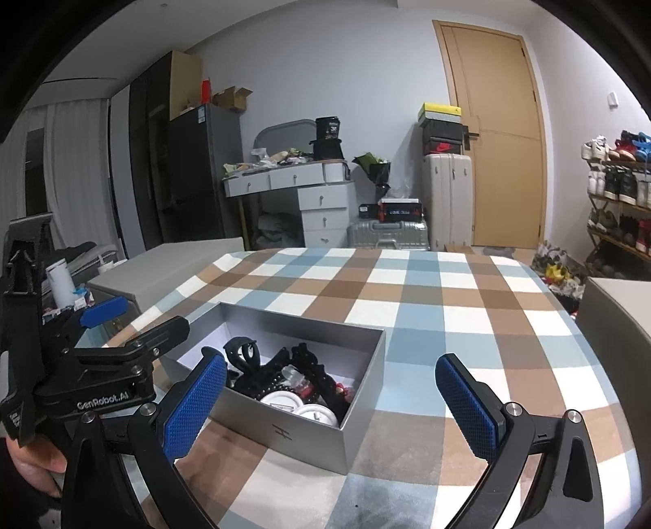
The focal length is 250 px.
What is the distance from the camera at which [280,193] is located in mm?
2084

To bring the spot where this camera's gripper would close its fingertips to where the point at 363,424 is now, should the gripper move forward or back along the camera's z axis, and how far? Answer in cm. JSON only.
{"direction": "forward", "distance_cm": 2.5}

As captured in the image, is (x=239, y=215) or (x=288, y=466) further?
(x=239, y=215)

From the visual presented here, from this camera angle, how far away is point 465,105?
144.7cm

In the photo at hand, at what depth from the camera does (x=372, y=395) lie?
0.167 m

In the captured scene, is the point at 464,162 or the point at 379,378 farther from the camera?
the point at 464,162

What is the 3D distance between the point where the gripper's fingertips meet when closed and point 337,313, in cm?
21.4

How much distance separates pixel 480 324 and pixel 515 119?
224.9 centimetres

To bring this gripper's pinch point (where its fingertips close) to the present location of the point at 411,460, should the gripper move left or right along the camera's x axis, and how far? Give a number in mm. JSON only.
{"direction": "right", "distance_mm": 55}

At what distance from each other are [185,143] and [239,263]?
1829 mm

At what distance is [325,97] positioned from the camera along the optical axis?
1.690 metres

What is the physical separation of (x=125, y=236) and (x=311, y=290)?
316.4 centimetres

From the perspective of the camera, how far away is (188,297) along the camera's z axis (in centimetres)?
43.1

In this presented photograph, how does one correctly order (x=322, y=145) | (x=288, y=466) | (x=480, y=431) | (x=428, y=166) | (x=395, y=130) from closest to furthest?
(x=480, y=431)
(x=288, y=466)
(x=428, y=166)
(x=322, y=145)
(x=395, y=130)

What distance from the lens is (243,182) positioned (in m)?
1.695

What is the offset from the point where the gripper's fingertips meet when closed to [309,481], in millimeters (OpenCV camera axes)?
(-17, 101, 3)

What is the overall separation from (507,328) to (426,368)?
13.5cm

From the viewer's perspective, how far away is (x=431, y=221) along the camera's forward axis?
4.850ft

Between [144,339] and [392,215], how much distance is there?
4.501 ft

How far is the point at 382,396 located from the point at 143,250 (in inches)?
121.77

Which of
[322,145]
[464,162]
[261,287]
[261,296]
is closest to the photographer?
[261,296]

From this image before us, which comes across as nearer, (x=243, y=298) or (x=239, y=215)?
(x=243, y=298)

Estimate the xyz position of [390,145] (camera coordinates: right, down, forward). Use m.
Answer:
(0.467, -1.098, 1.765)

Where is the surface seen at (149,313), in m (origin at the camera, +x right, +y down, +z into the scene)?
(-0.331, 0.056, 0.365)

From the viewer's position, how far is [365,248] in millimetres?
1438

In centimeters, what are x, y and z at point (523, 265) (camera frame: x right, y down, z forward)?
(41.1, -3.5, 42.6)

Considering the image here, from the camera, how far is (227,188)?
1.789 metres
